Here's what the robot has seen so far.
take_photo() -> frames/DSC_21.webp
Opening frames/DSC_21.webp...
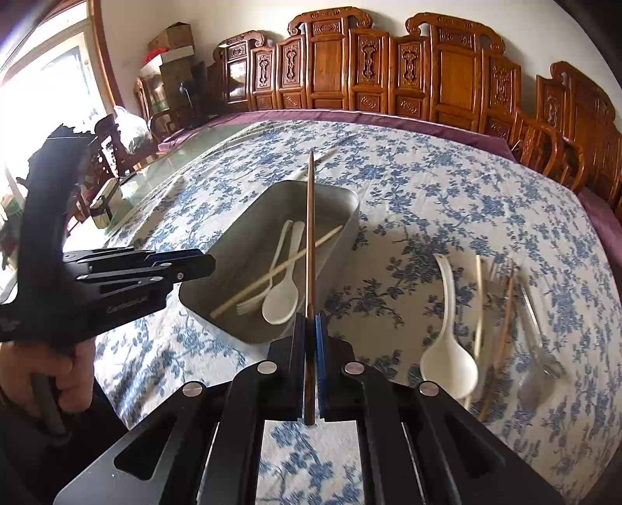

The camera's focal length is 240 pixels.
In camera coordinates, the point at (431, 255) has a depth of 26.2 centimetres.
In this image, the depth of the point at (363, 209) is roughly 33.2 centimetres.
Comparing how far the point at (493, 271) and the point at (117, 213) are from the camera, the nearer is the point at (493, 271).
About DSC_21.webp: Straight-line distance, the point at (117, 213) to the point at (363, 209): 60.0 centimetres.
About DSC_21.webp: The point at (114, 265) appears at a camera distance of 14.4 centimetres.
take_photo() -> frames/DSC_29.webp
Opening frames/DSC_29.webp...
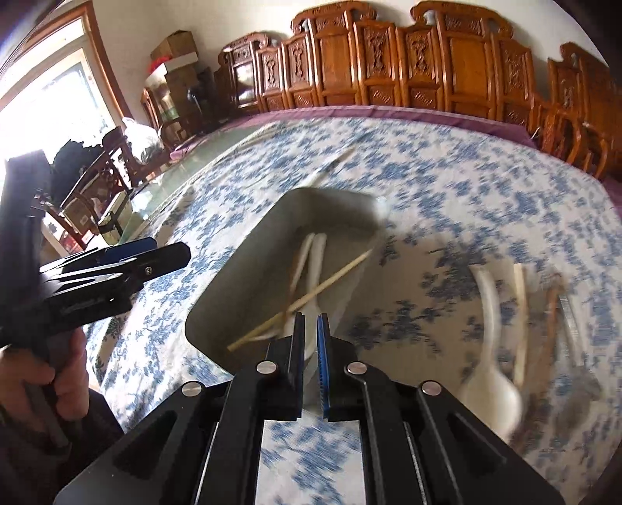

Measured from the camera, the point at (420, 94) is 86.1 centimetres away.
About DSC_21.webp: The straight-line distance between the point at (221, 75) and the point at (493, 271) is 200.2 centimetres.
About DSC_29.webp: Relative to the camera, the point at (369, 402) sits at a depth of 6.2 centimetres.
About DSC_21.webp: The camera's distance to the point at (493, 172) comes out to 38.4 centimetres.
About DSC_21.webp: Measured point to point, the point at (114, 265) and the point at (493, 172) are 64.3 centimetres apart.
